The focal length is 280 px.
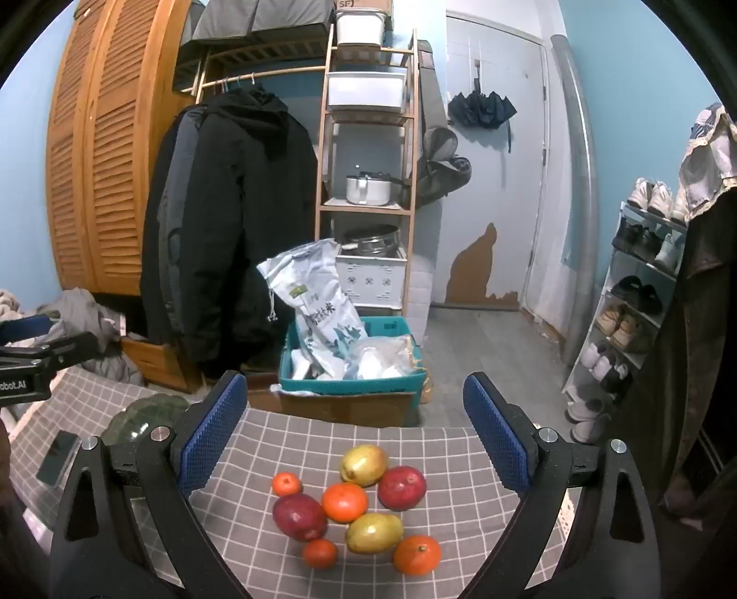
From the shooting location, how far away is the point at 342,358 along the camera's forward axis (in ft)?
2.35

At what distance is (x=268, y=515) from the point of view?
31.3 centimetres

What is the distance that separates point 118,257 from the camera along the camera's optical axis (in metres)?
0.73

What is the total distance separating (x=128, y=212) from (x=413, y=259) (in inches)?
44.32

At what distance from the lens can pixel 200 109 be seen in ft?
2.01

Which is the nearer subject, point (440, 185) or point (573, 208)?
point (440, 185)

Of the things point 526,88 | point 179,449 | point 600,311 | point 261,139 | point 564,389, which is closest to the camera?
point 179,449

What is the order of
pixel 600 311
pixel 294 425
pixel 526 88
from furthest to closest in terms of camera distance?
pixel 526 88, pixel 600 311, pixel 294 425

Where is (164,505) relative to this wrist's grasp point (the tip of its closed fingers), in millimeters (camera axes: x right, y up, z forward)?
(-48, -14, -86)

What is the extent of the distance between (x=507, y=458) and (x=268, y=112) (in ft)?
2.92

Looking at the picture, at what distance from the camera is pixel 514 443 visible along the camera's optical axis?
0.224 ft

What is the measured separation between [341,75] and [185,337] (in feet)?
2.82

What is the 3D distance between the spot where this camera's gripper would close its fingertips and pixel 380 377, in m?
0.57

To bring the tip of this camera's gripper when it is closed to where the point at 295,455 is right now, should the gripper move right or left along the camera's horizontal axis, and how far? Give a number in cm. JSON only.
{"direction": "left", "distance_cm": 10.4}

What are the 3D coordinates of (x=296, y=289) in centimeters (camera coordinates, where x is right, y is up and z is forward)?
(-14.1, 2.2, 65.9)

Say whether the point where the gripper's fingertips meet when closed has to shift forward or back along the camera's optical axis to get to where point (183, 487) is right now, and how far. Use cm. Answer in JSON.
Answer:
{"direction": "back", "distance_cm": 7.4}

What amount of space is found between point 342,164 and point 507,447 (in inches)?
44.88

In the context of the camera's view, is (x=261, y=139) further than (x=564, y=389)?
No

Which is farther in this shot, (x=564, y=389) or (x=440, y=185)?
(x=564, y=389)

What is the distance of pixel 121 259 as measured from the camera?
2.400 feet

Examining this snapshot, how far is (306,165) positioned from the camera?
0.91 m

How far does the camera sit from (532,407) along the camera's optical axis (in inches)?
38.29

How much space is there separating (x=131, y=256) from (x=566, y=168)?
2177 mm

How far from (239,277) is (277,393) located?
1.102 feet

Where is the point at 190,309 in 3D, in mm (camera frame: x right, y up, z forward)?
(-428, -30, 647)

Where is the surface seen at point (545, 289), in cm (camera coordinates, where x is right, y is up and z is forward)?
(122.9, 6.0, 155.4)

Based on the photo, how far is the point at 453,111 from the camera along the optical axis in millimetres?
1291
